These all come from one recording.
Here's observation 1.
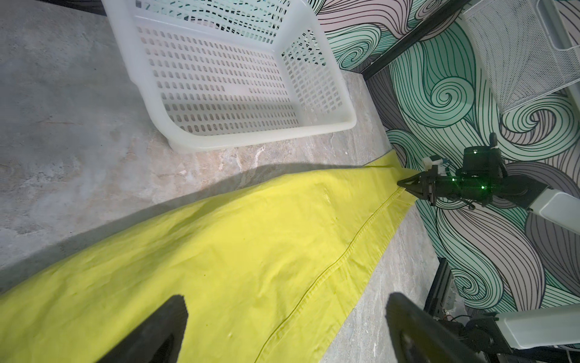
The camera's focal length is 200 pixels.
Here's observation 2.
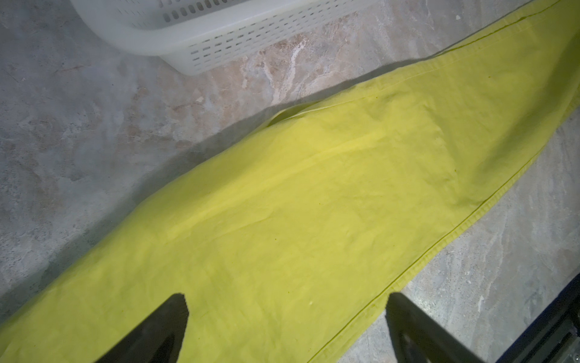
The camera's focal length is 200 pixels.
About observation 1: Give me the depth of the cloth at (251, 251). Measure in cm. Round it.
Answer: Estimated at 29 cm.
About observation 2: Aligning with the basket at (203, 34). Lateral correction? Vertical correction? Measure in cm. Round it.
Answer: Adjust 6 cm left and 11 cm up.
